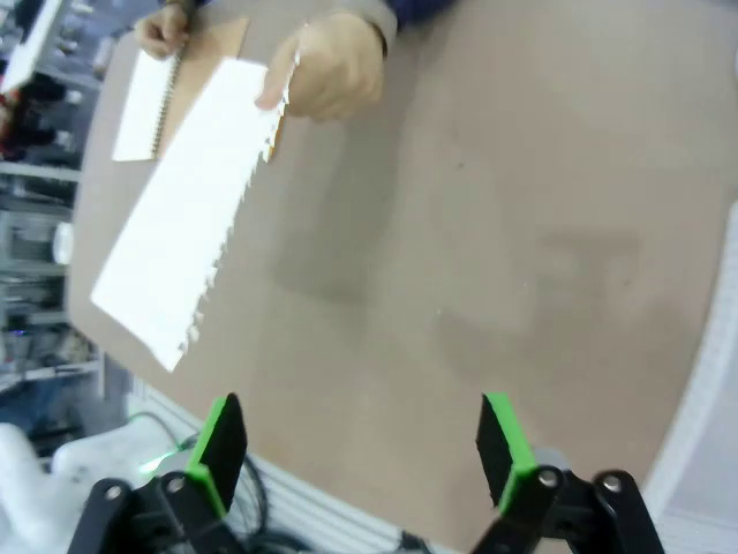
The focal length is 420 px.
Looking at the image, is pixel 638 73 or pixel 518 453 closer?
pixel 518 453

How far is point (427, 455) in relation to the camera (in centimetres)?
37.0

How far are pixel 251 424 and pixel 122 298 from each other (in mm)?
276

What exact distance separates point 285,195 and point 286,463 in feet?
0.99

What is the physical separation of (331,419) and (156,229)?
261 mm

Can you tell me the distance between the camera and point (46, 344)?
2.12 meters

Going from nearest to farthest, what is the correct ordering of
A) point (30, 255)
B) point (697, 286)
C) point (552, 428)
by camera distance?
point (697, 286), point (552, 428), point (30, 255)

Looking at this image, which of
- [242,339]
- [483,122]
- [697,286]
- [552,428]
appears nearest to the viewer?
[697,286]

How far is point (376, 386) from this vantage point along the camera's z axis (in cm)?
39.2

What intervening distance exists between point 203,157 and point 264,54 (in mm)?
278

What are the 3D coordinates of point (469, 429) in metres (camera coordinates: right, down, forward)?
(0.089, 0.126, 0.351)

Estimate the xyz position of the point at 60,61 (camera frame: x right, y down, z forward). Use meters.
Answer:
(-2.810, -2.059, 2.655)

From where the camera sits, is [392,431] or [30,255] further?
[30,255]

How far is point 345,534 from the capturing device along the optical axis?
0.59 metres

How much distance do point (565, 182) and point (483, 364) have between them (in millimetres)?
167

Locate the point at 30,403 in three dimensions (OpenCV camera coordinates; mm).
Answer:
(-2241, 763, 2049)

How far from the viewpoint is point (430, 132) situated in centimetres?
36.2

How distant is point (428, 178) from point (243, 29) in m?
0.35

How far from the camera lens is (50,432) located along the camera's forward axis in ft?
7.75

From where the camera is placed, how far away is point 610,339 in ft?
0.97

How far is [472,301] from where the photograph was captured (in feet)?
1.15

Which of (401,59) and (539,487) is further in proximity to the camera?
(401,59)

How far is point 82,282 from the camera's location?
67.4cm
